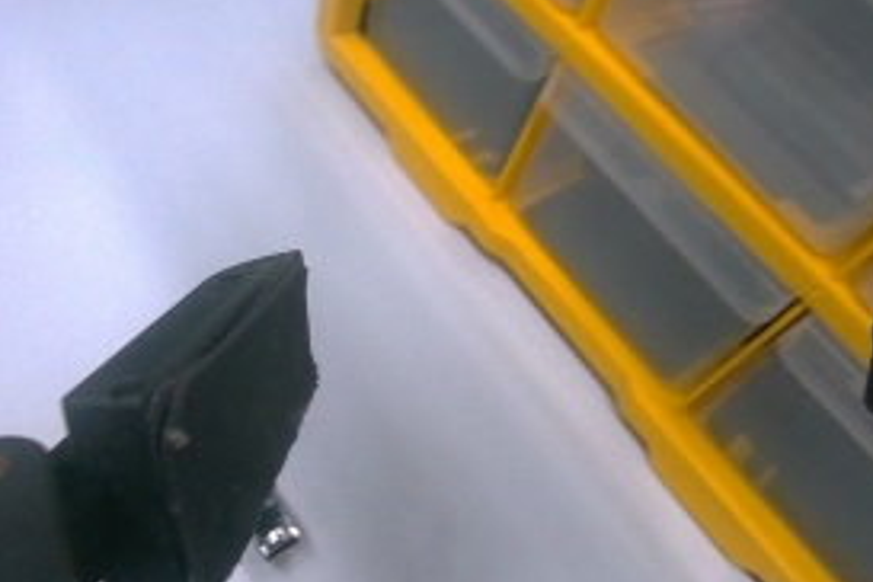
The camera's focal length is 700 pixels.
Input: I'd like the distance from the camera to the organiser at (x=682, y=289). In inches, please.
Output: roughly 10.2 inches
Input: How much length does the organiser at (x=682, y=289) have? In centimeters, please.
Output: roughly 10.7 centimeters
